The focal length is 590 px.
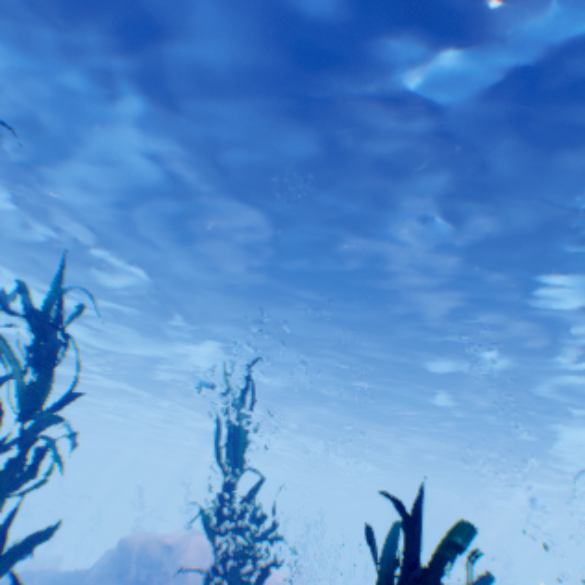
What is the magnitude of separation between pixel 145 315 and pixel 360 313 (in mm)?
8658

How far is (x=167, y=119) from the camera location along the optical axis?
11.7m

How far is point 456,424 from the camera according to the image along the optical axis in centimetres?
2760

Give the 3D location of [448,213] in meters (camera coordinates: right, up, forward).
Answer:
(3.21, 1.51, 12.25)

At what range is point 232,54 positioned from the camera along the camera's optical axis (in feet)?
32.4

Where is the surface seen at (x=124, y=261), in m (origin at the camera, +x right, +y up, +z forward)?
(-4.85, 0.73, 18.17)

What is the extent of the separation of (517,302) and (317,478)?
1929 inches

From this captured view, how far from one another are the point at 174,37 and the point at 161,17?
0.35 m

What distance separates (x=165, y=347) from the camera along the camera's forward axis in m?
25.6

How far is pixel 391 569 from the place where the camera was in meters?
2.54

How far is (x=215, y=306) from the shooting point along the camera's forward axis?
19911mm

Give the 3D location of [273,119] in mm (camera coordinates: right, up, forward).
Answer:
(-289, 2889, 10987)

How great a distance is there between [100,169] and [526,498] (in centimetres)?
4319

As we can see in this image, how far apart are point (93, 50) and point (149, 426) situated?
41.9 m

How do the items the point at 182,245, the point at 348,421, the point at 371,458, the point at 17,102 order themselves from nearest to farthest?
the point at 17,102, the point at 182,245, the point at 348,421, the point at 371,458

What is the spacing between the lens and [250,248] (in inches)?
615

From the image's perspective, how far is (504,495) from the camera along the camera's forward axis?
45261 millimetres

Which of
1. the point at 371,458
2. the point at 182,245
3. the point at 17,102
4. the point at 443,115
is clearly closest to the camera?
the point at 443,115

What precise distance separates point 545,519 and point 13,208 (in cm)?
5570

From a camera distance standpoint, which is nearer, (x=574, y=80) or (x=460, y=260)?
(x=574, y=80)

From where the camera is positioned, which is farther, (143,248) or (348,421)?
(348,421)

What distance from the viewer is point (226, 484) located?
6.20 metres

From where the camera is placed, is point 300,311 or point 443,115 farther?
point 300,311
